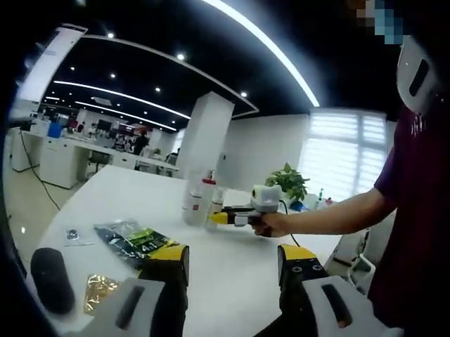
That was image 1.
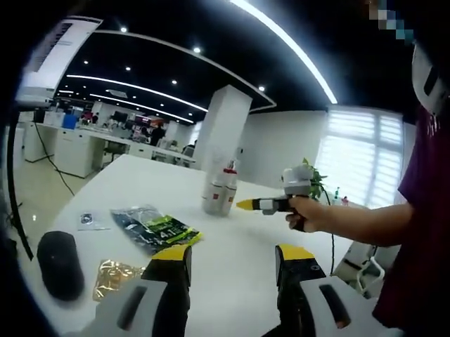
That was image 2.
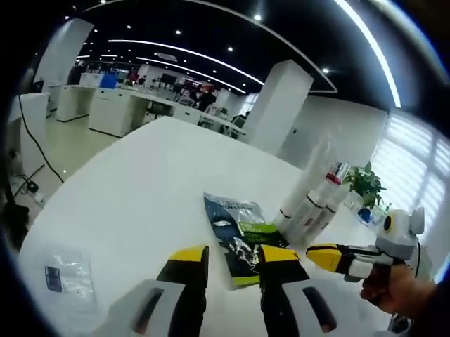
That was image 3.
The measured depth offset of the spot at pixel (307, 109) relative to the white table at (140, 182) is two hundred eighty-nine centimetres.
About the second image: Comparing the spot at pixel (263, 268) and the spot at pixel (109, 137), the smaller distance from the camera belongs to the spot at pixel (263, 268).
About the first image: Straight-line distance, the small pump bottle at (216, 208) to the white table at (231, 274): twenty centimetres.
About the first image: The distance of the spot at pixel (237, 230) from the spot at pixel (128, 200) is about thirty-five centimetres.
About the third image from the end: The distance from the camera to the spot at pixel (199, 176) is forty-one centimetres.
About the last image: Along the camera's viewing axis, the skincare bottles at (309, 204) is twenty centimetres out.
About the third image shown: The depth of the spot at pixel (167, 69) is four hundred twenty-seven centimetres.
